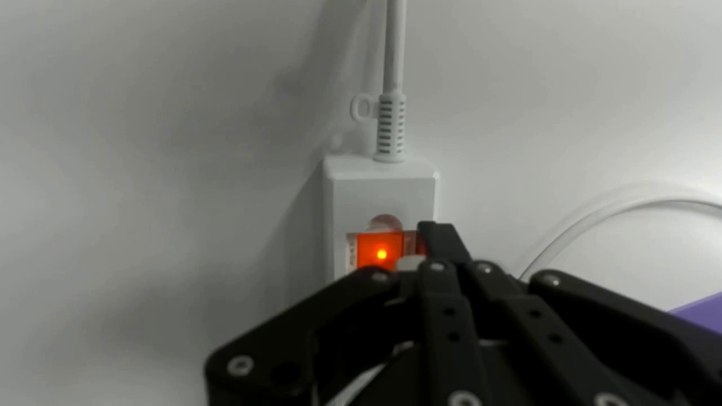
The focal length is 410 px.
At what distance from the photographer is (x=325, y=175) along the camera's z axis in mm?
181

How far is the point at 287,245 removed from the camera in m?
0.221

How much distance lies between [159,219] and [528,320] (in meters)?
0.180

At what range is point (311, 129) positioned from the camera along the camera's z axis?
0.204 meters

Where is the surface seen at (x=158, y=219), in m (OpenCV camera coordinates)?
(-0.102, 0.007, 0.207)

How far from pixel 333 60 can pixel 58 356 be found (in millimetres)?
214

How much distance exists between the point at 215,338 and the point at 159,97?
0.132 metres

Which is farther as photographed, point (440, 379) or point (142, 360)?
point (142, 360)

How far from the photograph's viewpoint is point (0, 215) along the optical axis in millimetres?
196

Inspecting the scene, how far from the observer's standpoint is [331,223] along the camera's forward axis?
7.08 inches

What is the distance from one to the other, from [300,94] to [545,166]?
5.38 inches

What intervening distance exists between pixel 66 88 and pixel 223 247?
0.100 metres

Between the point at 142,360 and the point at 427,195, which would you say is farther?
the point at 142,360

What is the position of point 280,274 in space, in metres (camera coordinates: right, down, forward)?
(-0.045, 0.038, 0.227)

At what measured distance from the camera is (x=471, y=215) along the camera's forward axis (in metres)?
0.231

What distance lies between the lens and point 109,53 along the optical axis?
7.13 inches

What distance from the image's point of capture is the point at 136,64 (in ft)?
0.603

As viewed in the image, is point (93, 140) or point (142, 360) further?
point (142, 360)

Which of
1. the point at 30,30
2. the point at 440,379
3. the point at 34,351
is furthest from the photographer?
the point at 34,351

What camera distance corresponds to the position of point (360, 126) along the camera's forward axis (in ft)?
0.675

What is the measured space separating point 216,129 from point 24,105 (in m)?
0.081

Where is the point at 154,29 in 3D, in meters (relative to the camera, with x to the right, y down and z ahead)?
(-0.091, -0.077, 0.181)

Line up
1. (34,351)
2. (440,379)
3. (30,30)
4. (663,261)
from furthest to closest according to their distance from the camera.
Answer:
(663,261)
(34,351)
(30,30)
(440,379)
